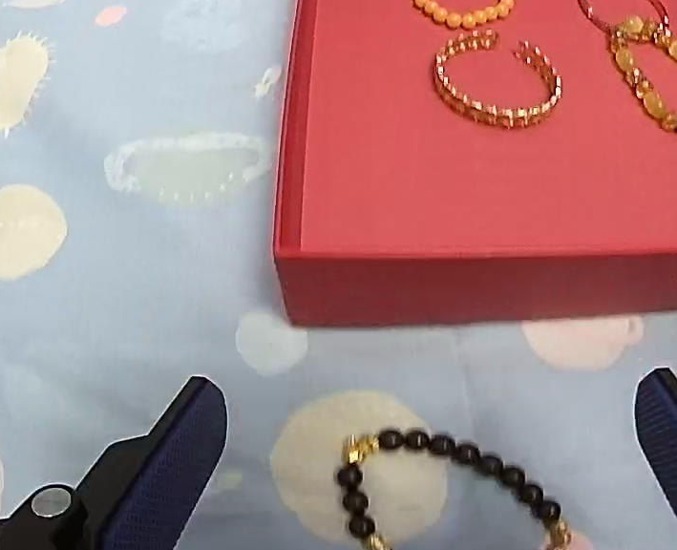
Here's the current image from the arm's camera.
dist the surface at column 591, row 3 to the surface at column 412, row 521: 11.0 in
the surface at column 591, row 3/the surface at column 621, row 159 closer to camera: The surface at column 621, row 159
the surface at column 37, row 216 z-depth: 8.8 in
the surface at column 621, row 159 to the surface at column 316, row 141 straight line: 5.1 in
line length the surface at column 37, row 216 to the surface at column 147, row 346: 3.2 in
